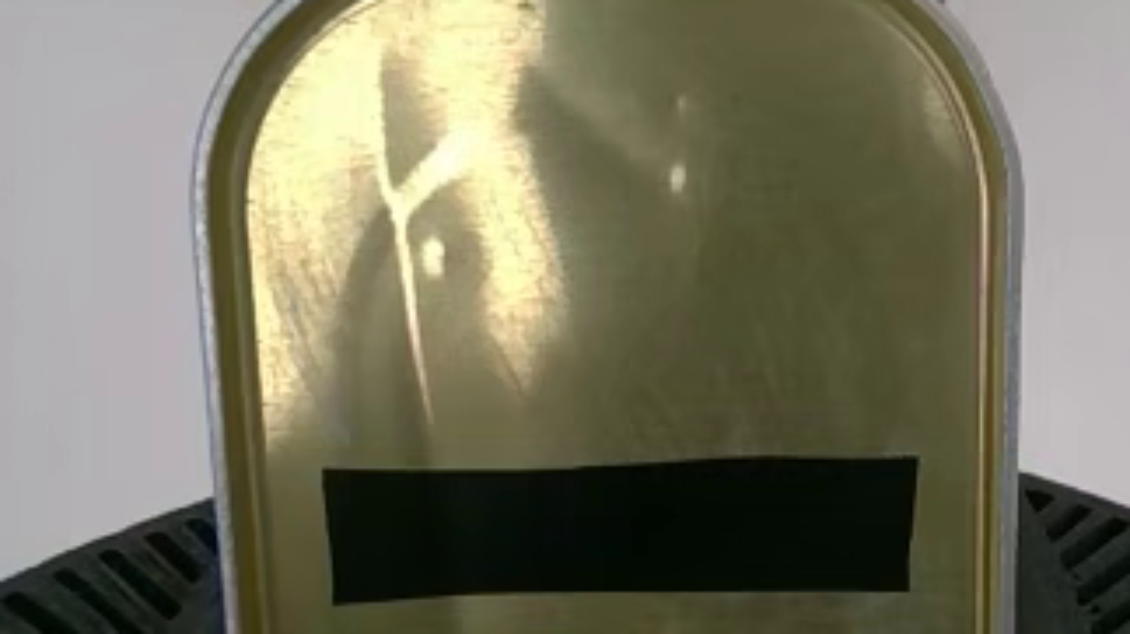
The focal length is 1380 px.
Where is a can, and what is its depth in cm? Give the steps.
Pixel: (606, 239)
Edge pixels: (229, 598), (1009, 598)
Apparent span = 1009 − 229 = 780 px
Real span ≈ 5.2 cm
Distance from the camera = focal length × real span / apparent span = 1380 × 5.2 / 780 = 9.2 cm
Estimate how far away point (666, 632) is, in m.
0.09
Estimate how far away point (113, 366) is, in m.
0.27
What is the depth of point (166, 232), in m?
0.27
